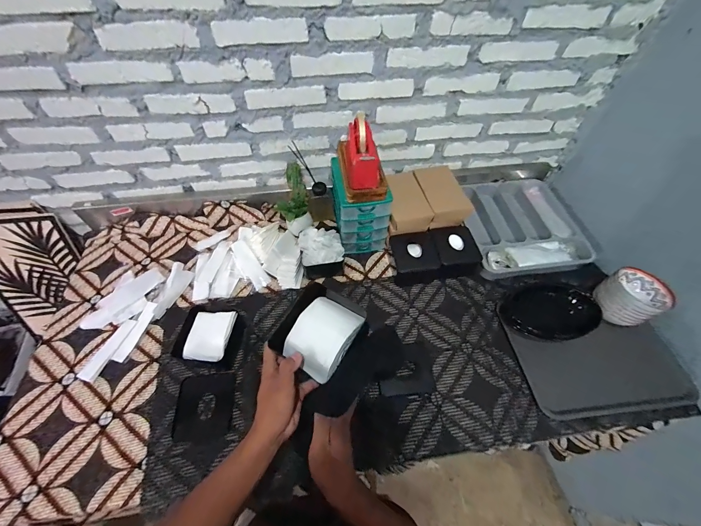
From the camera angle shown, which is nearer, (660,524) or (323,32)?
(323,32)

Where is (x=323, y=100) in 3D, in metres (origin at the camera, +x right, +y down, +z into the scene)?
(-0.070, -0.414, 0.748)

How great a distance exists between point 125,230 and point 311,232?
61.4cm

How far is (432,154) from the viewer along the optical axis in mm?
927

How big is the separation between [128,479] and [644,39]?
153.2 centimetres

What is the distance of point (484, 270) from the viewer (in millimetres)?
862

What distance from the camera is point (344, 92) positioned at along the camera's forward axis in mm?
742

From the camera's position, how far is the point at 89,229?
3.167 feet

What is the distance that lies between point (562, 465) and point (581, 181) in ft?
3.972

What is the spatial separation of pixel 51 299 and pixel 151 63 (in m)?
0.974

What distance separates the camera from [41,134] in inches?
28.94

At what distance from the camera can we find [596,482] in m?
1.185

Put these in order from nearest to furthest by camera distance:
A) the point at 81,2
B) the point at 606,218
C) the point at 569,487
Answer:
the point at 81,2
the point at 606,218
the point at 569,487

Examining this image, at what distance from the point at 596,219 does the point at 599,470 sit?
3.331 ft

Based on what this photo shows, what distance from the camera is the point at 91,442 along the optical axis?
617 millimetres

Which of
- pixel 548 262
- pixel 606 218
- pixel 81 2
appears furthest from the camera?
pixel 606 218

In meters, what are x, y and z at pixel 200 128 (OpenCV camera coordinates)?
(-0.389, -0.350, 0.766)

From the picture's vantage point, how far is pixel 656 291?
0.707 m

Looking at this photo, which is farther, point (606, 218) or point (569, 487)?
point (569, 487)

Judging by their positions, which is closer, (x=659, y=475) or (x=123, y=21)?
(x=123, y=21)

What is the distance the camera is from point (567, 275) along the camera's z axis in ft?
2.825

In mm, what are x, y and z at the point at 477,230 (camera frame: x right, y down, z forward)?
(401, -101, 930)

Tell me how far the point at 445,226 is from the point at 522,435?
53.0 centimetres
